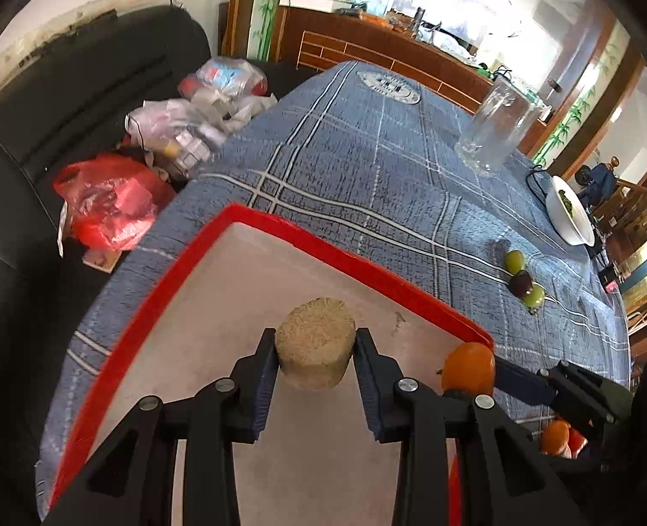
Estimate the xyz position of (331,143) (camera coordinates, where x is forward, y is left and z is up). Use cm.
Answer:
(24.8, -0.9, 12.2)

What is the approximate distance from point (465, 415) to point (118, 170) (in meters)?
0.618

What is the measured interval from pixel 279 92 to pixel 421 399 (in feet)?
3.052

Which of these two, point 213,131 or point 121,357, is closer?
point 121,357

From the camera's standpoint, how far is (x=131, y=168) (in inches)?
16.22

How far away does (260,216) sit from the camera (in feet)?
0.484

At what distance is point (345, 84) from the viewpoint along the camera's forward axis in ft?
1.141

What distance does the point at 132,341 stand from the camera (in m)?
0.096

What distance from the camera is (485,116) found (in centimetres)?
23.6

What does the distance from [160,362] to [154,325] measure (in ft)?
0.067

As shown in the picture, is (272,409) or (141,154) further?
(141,154)

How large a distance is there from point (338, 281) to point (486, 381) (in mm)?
111

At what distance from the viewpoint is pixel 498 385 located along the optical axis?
119mm

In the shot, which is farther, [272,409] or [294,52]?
[294,52]

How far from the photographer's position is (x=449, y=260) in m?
0.216

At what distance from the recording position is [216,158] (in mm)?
196

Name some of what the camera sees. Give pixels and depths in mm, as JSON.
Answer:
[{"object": "red-rimmed tray", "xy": [286, 223], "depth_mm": 146}]

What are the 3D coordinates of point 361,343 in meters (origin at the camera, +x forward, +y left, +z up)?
(0.105, -0.016, -0.033)
